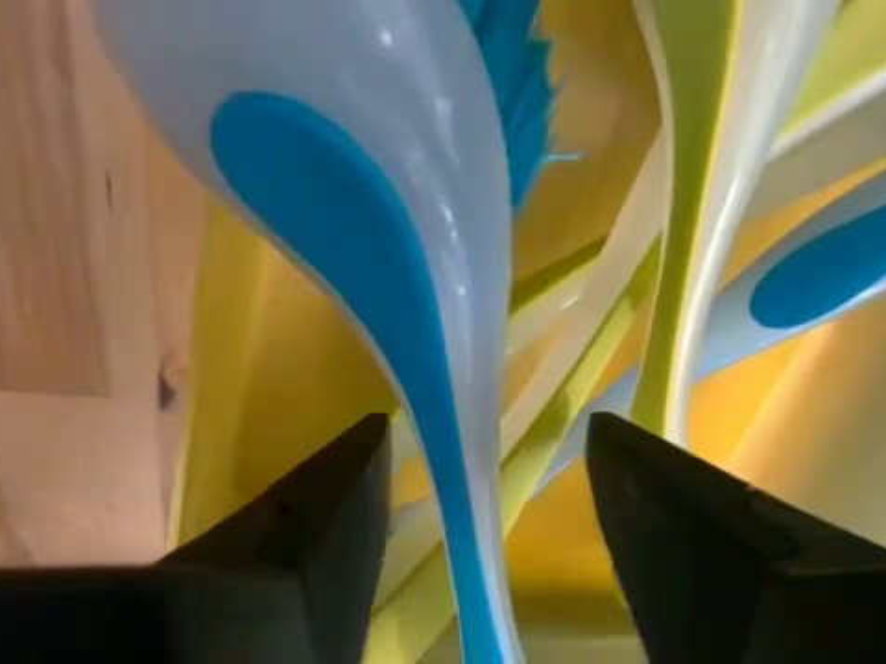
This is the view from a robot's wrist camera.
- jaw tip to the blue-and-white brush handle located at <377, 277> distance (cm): 4.3
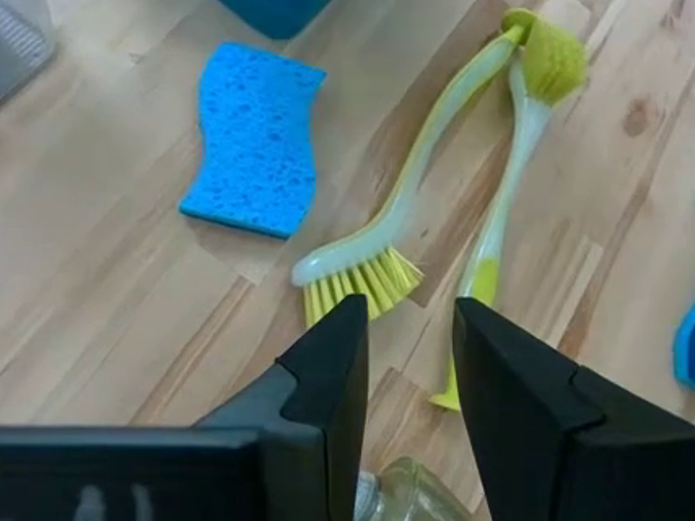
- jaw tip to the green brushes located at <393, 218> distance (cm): 19.8
